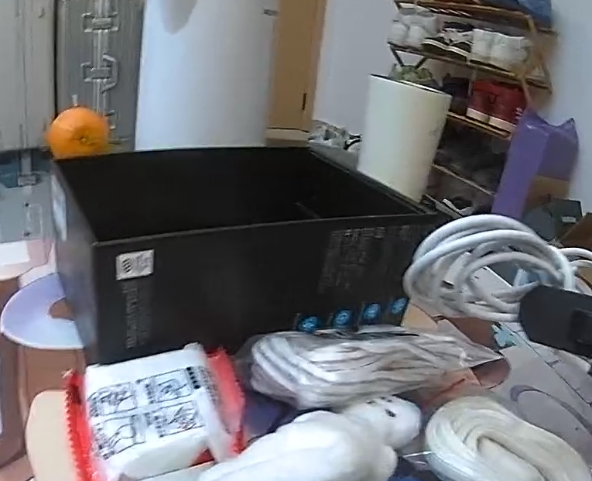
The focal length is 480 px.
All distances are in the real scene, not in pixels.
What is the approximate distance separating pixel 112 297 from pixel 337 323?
0.393 ft

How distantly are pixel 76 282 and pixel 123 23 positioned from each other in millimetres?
1819

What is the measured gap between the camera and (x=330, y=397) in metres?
0.167

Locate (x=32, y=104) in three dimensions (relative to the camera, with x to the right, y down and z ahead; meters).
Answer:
(-0.995, -0.589, 1.630)

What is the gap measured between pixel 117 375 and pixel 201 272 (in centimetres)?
5.1

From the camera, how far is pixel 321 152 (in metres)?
0.317

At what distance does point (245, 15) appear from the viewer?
418 millimetres

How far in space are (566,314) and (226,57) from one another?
0.384 meters

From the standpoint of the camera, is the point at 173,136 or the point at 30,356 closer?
the point at 30,356

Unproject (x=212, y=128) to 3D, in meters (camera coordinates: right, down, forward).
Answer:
(-0.078, -0.112, 0.457)

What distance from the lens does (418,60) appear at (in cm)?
196.7

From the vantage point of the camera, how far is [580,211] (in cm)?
142.0

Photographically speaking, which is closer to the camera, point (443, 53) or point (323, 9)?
point (443, 53)

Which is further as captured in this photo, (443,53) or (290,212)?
(443,53)

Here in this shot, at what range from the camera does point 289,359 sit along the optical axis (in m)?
0.178

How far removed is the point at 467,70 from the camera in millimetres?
1684

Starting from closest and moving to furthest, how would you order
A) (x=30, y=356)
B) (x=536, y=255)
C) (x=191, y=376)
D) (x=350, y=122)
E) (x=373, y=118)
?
1. (x=536, y=255)
2. (x=191, y=376)
3. (x=30, y=356)
4. (x=373, y=118)
5. (x=350, y=122)

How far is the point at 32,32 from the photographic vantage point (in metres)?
1.505

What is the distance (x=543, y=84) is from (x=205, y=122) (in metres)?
1.483

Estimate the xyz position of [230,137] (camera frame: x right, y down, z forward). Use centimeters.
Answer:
(-6.2, -10.5, 47.3)

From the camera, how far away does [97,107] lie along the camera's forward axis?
176.9cm

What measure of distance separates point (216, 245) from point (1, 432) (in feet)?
0.374

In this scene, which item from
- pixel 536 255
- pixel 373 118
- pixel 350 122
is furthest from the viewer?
pixel 350 122
